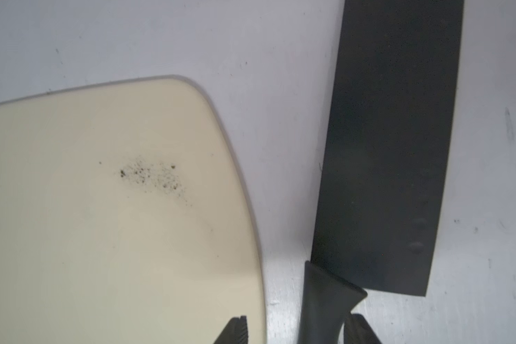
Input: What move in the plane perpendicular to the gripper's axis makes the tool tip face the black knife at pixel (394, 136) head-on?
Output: 6 cm to the right, then 5 cm up
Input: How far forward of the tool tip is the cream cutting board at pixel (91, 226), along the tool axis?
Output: about 5 cm
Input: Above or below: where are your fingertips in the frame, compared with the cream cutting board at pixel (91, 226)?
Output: below
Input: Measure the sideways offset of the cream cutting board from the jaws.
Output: 11 cm to the left
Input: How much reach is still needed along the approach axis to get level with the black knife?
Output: about 6 cm
